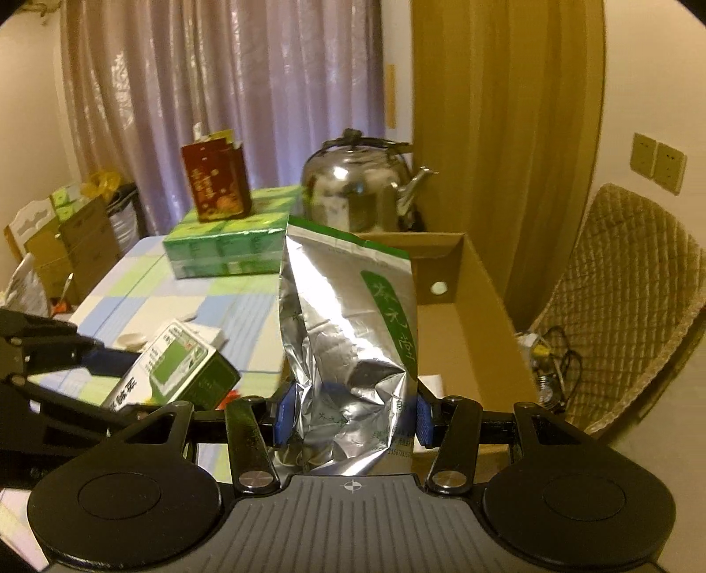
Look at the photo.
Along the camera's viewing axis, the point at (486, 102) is 545 millimetres out.
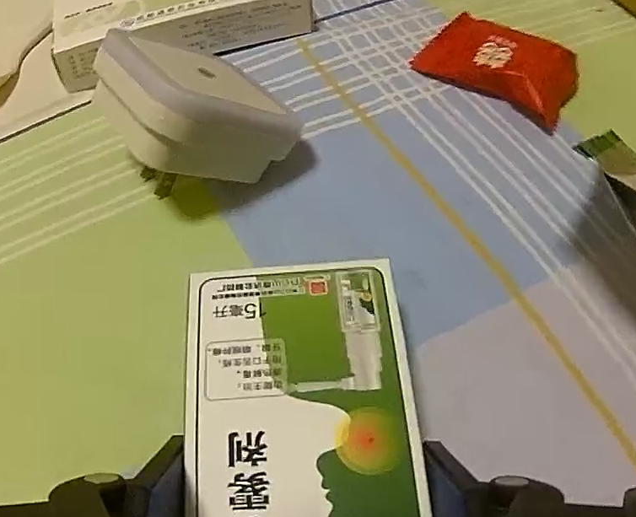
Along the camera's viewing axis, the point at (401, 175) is 237 millimetres out.
